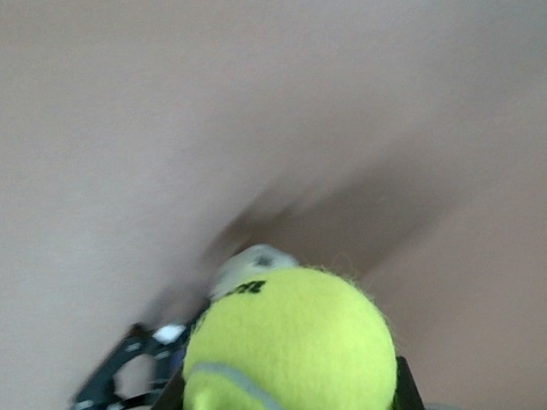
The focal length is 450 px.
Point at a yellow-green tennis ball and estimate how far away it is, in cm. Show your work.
Position in the image: (291, 358)
Endpoints: (184, 378), (395, 378)
Apparent size = 395 - 184 = 211 px
Physical size ≈ 6.2 cm
Depth = focal length * physical size / apparent size = 450 * 6.2 / 211 = 13.2 cm
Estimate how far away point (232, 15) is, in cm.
32.5
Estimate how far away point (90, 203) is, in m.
0.379
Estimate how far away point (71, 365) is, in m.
0.441
